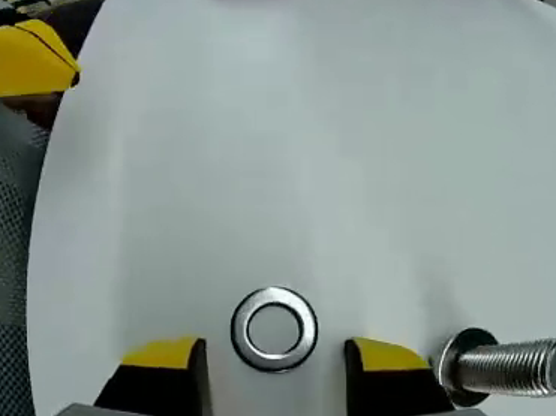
How much distance separates the camera from the spot at (249,151)? 0.166 m
The spot at (128,45) is how far from the camera? 0.211 m
How far from the camera would you say the spot at (436,214) is? 0.153 m
quick check: the spot at (92,30) or the spot at (390,253) closer to cam? the spot at (390,253)
What's the distance from my viewpoint to the spot at (27,172)? 0.161 m
From where this photo was taken, how far away is the spot at (275,316)? 0.130 m
